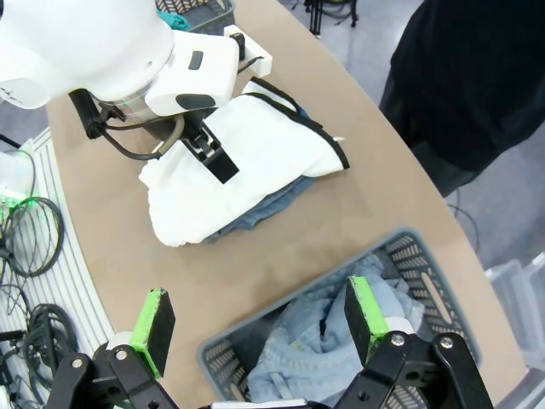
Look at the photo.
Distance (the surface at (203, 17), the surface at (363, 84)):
1.109 meters
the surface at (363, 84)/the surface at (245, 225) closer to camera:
the surface at (245, 225)
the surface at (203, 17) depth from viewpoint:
0.587 meters
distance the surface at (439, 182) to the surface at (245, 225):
0.512 meters
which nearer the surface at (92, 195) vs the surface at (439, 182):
the surface at (92, 195)
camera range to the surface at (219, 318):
0.460 meters
